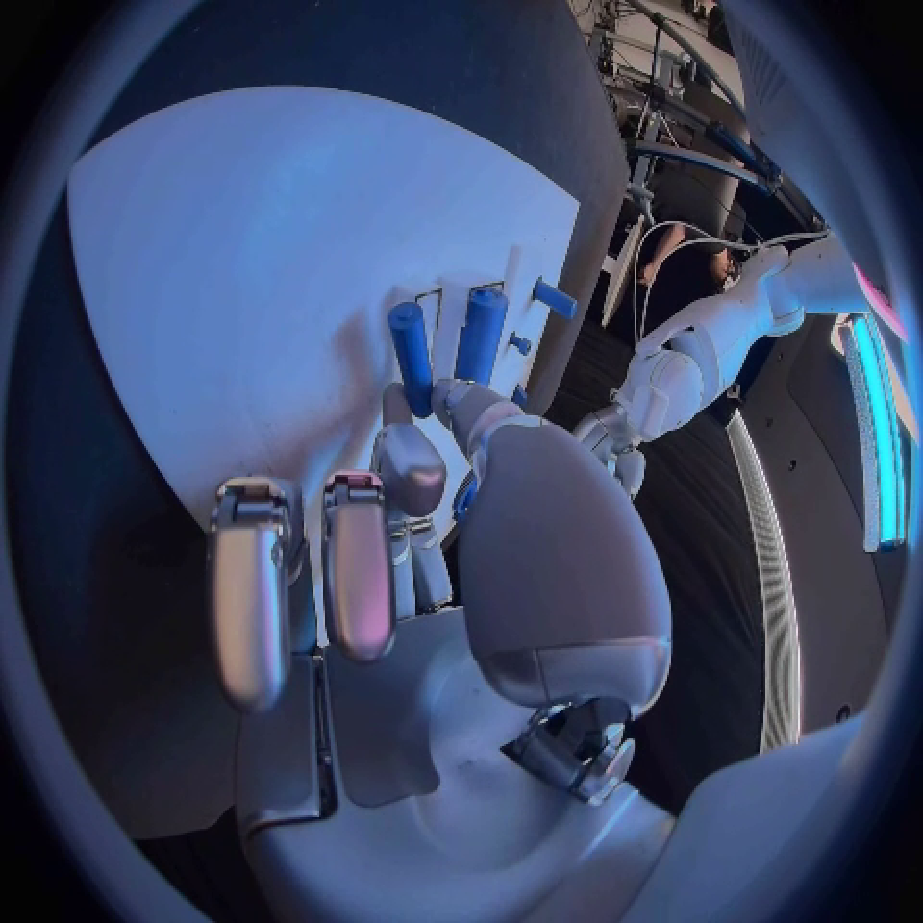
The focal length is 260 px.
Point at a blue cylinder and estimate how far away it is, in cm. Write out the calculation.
Position in the image: (479, 341)
Edges: (461, 330), (499, 339)
Size in pixels = √((499 - 461)² + (339 - 330)²) = 39 px
Actual size ≈ 2.3 cm
Depth = focal length · actual size / size in pixels = 260 · 2.3 / 39 = 15.3 cm
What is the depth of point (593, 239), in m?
0.350
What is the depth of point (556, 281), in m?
0.275
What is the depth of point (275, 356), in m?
0.080
